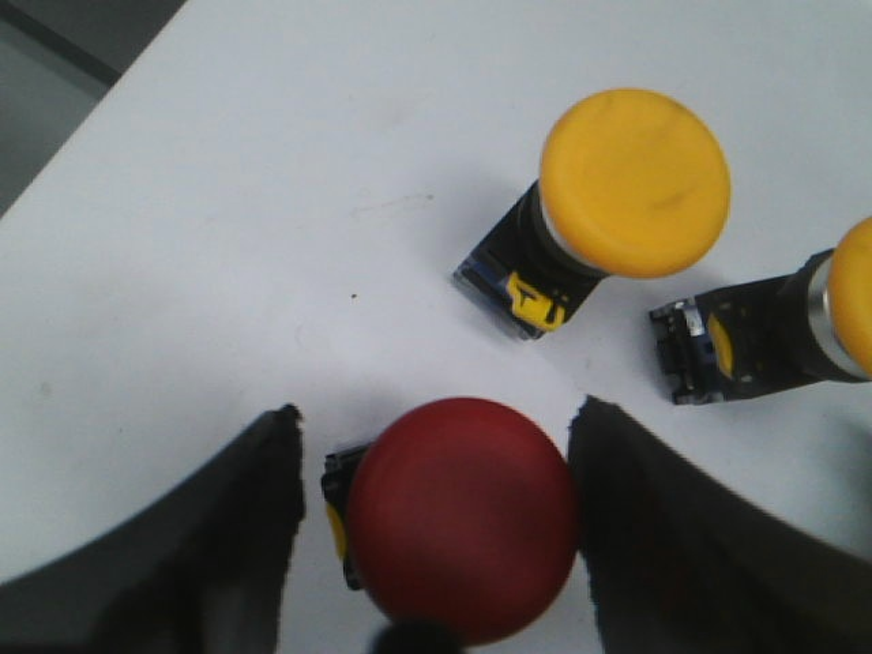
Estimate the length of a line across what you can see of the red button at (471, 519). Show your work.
Real span ~ 3.8 cm
Opposite edges: (355, 480), (574, 554)
Span in pixels = sqrt((574 - 355)**2 + (554 - 480)**2) = 231 px
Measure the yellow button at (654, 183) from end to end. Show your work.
Real span ~ 3.8 cm
Opposite edges: (540, 183), (729, 183)
Span in pixels = 729 - 540 = 189 px
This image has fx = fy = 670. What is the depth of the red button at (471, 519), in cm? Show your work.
Distance = focal length * real span / span in pixels = 670 * 3.8 / 231 = 11.0 cm
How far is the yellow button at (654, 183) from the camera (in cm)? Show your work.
Distance = focal length * real span / span in pixels = 670 * 3.8 / 189 = 13.5 cm
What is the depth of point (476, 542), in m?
0.11
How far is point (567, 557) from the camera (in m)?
0.11
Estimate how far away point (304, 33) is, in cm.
20.2
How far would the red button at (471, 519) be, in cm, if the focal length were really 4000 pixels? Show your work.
Distance = focal length * real span / span in pixels = 4000 * 3.8 / 231 = 65.8 cm
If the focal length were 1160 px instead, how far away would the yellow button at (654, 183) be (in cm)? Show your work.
Distance = focal length * real span / span in pixels = 1160 * 3.8 / 189 = 23.3 cm
